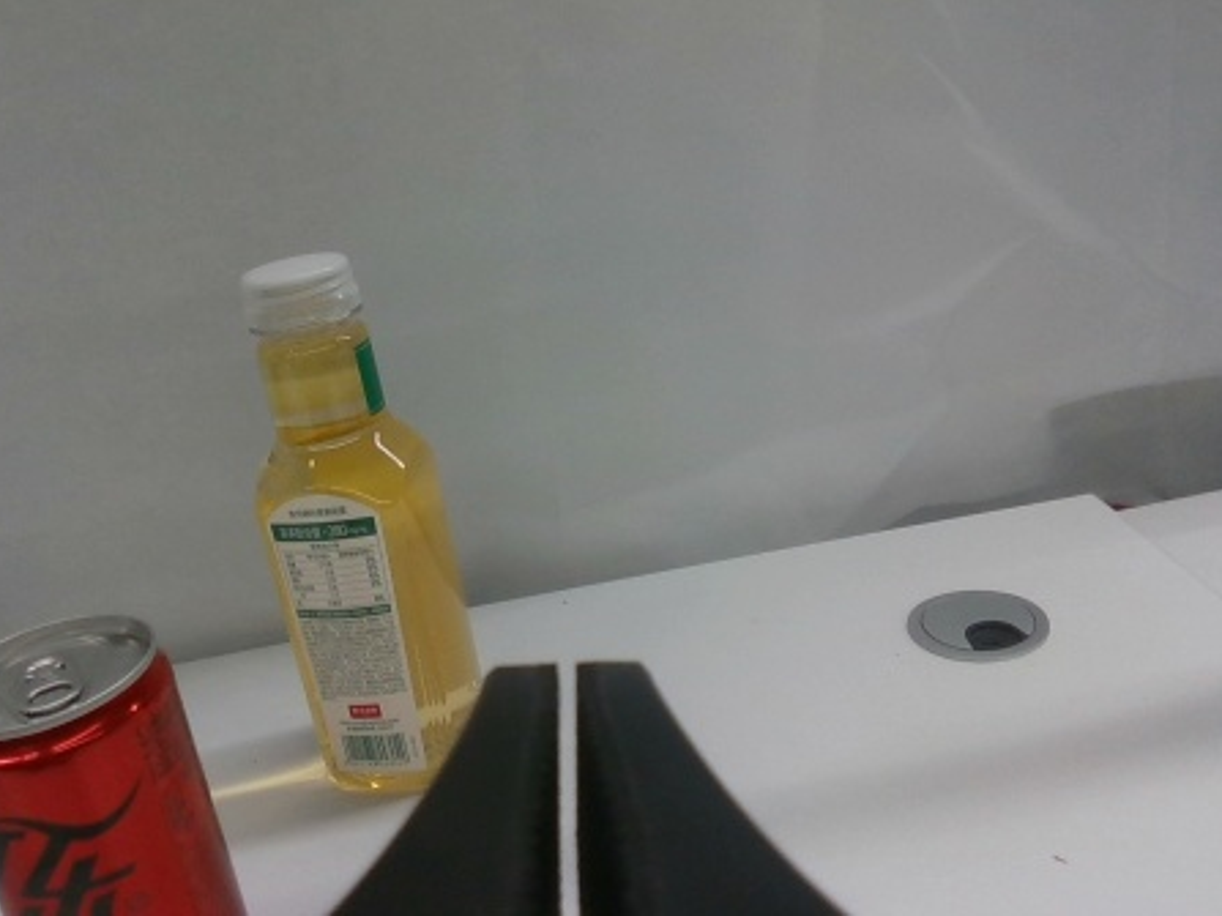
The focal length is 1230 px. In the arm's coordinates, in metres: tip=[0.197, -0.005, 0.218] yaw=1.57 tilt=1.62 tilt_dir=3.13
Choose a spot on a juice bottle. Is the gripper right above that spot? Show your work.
Juice bottle: at (351, 575)
Going straight down, the gripper lands: below the picture
Error right in the picture ≈ -0.085 m
Error up in the picture ≈ 0.300 m
Picture right, in the arm's axes = (cos(yaw), sin(yaw)) = (cos(1.57), sin(1.57)) = (0.001, 1.000)
Picture up, in the arm's axes = (-sin(yaw), cos(yaw)) = (-1.000, 0.001)
Move = error right × picture right + error up × picture up = -0.085 × (0.001, 1.000) + 0.300 × (-1.000, 0.001) = (-0.300, -0.085) m
Target = tip + move = (0.197, -0.005) + (-0.300, -0.085) = (-0.103, -0.090) m
Distance to move = √((-0.300)² + (-0.085)²) = 0.312 m
Lined up (within 0.02 m)? 0.312 ≥ 0.02, so no
